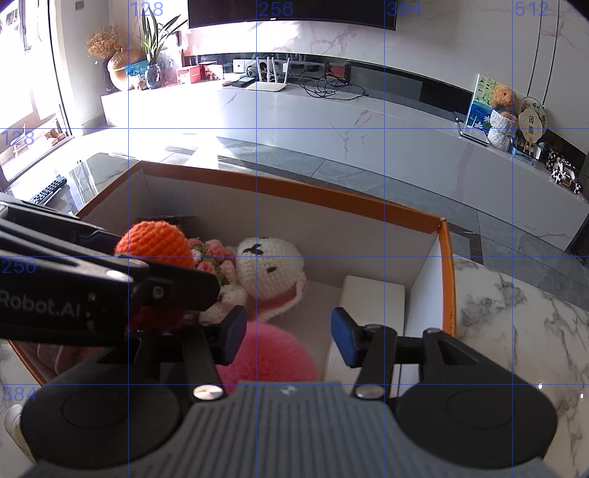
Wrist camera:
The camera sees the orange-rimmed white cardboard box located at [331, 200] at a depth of 8.2 inches.
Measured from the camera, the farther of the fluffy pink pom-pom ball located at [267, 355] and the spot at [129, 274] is the fluffy pink pom-pom ball located at [267, 355].
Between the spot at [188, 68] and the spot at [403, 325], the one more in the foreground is the spot at [403, 325].
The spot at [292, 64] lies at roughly 48.9 inches from the camera.
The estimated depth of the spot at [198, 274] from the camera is 4.4 inches.
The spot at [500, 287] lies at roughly 11.1 inches from the camera.
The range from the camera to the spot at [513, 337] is 9.1 inches.
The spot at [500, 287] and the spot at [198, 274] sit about 14.2 inches from each other.
